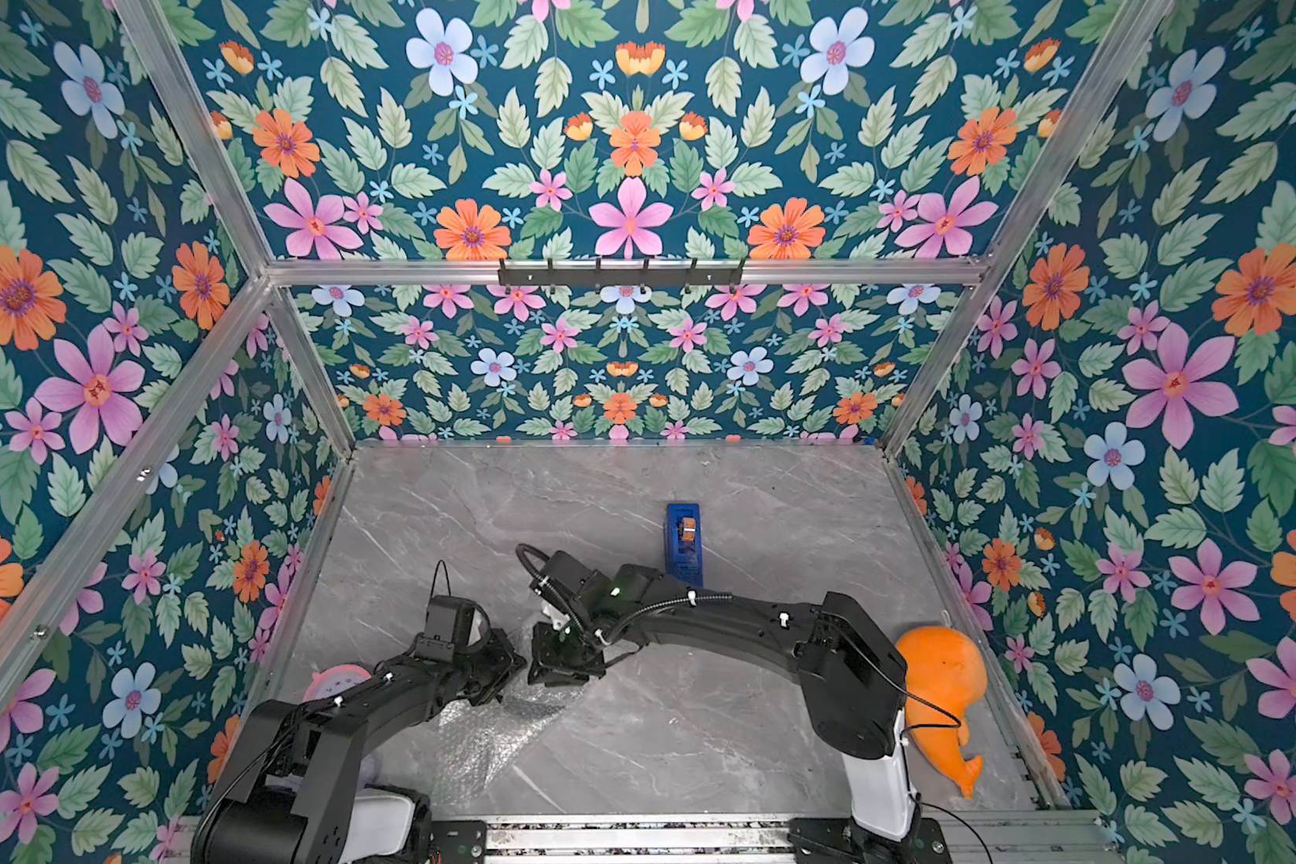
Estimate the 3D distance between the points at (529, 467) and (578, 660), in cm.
54.1
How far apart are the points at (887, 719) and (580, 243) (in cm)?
79.1
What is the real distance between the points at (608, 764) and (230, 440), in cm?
76.2
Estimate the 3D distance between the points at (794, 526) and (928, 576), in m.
0.242
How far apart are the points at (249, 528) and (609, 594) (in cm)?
66.5
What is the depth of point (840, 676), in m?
0.482
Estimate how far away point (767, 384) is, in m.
1.157
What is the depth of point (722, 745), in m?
0.844
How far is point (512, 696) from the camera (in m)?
0.867
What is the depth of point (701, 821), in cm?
78.1
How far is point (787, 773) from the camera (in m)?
0.816
